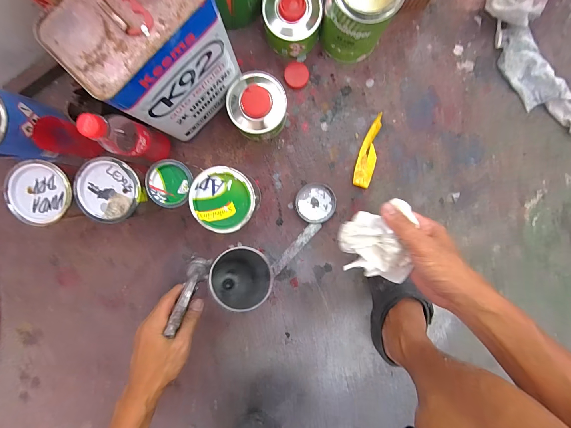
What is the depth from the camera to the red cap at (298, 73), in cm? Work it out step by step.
Edge pixels: (296, 61), (296, 89)
Actual size across the view ≈ 5.3 cm
Size in the image = 89 - 61 = 28 px
Focal length ≈ 280 px
Depth = focal length × actual size / size in the image = 280 × 5.3 / 28 = 53.0 cm
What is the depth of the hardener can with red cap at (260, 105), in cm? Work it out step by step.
Edge pixels: (256, 70), (256, 139)
Actual size across the view ≈ 12.0 cm
Size in the image = 139 - 70 = 69 px
Depth = focal length × actual size / size in the image = 280 × 12.0 / 69 = 48.7 cm
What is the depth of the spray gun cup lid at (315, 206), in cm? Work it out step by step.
Edge pixels: (294, 203), (336, 203)
Actual size across the view ≈ 8.1 cm
Size in the image = 336 - 294 = 42 px
Depth = focal length × actual size / size in the image = 280 × 8.1 / 42 = 54.0 cm
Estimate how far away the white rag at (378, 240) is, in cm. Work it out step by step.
Edge pixels: (395, 198), (395, 283)
Actual size across the view ≈ 11.8 cm
Size in the image = 283 - 198 = 85 px
Depth = focal length × actual size / size in the image = 280 × 11.8 / 85 = 38.9 cm
